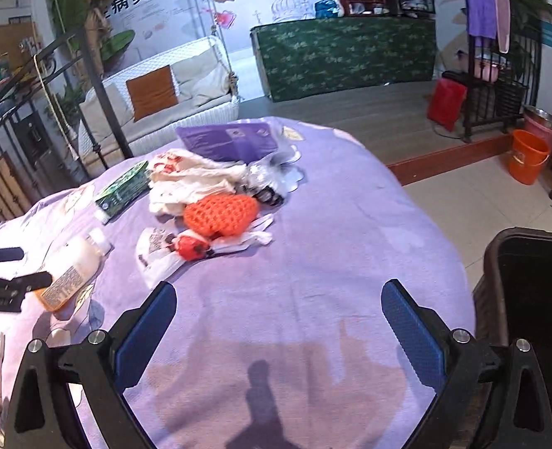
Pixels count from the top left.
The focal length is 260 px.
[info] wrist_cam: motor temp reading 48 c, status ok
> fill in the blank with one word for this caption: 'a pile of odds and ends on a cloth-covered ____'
table
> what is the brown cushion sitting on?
the brown cushion is on the white sofa.
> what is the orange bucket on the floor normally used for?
it's normally used for holding or carrying water and other stuff.
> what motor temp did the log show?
the log showed a motor temp of 48 c.
> What's the depth to the point located at (346, 56) (metres)? Roughly is fine. Number only.
1.85
